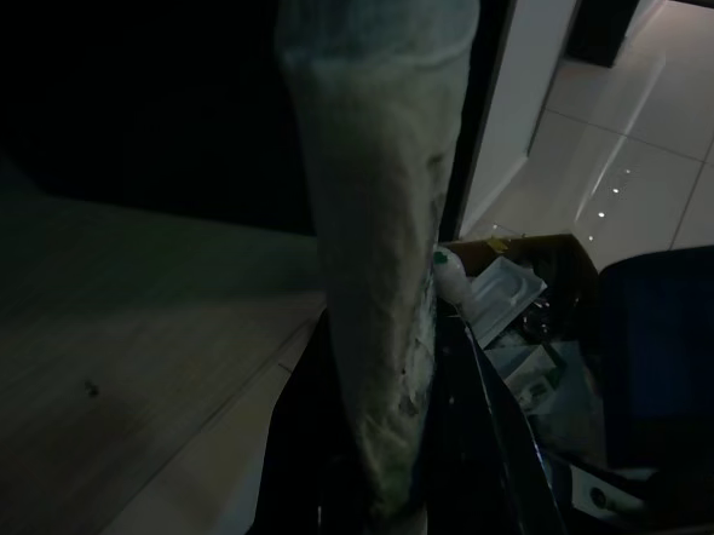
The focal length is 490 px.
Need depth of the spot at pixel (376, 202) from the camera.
Estimated at 6.8 cm.
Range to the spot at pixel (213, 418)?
I'd estimate 75.3 cm.
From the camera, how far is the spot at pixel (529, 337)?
The depth is 64.9 cm.
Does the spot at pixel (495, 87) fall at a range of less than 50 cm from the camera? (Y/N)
N
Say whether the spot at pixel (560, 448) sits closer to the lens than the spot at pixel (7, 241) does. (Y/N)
Y
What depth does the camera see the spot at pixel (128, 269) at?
Somewhere near 90.4 cm.
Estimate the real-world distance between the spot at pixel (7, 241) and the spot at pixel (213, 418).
About 58.1 cm.
